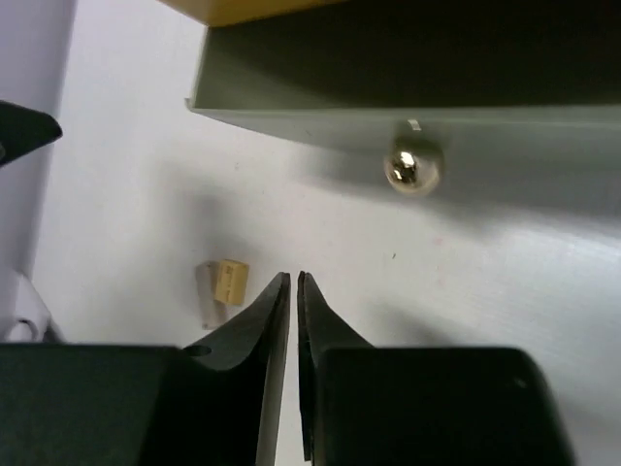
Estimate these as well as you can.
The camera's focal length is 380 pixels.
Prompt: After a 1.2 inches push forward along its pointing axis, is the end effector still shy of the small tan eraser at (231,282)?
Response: Yes

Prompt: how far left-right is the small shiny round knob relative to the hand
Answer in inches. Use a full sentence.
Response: The left/right gap between the gripper fingers and the small shiny round knob measures 1.8 inches right.

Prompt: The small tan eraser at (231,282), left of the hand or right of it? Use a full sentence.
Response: The small tan eraser at (231,282) lies to the gripper's left.

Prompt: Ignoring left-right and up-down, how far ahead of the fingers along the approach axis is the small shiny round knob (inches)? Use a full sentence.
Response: Projected onto the approach axis, the distance from the fingertips to the small shiny round knob comes to 1.2 inches.

